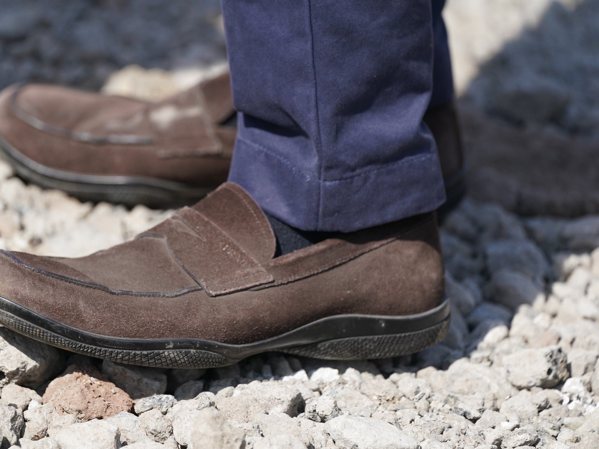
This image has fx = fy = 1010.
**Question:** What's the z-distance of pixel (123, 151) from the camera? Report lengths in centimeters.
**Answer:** Approximately 82.3 cm

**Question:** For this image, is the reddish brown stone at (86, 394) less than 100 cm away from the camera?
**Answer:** Yes

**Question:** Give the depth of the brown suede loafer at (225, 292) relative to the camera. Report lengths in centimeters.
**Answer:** Approximately 61.7 cm

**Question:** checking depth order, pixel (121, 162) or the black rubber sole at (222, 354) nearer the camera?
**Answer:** The black rubber sole at (222, 354)

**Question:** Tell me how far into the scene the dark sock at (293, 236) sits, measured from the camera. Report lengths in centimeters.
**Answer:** Approximately 64.0 cm

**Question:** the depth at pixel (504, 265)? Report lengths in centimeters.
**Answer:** Approximately 79.3 cm

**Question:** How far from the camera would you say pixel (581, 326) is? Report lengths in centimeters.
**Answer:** Approximately 70.7 cm

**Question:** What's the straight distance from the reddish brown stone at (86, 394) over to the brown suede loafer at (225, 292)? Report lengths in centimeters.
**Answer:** Approximately 10.4 cm

